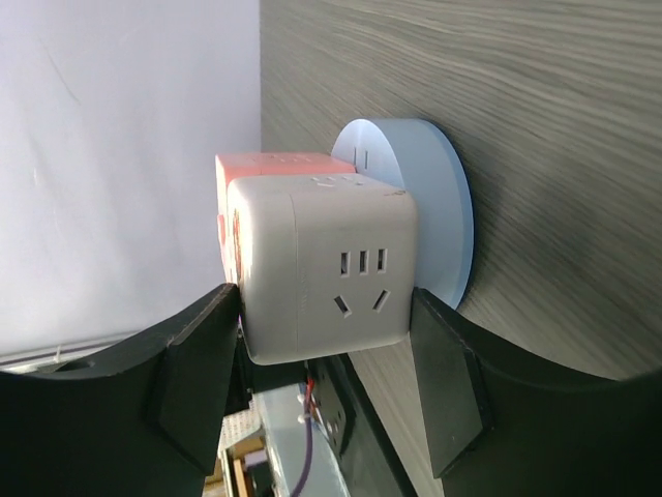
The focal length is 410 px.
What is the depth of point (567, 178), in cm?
11.7
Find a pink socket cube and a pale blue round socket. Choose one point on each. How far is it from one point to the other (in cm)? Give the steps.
Pink socket cube: at (233, 166), depth ≈ 17.0 cm
Pale blue round socket: at (405, 154), depth ≈ 15.3 cm
Offset in the image plane ≈ 7.0 cm
Depth offset = 17.0 - 15.3 = 1.7 cm
Straight-line distance = √(offset in the image plane² + depth offset²) = √(7.0² + 1.7²) = 7.2 cm
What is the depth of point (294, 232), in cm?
11.9
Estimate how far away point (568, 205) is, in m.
0.12
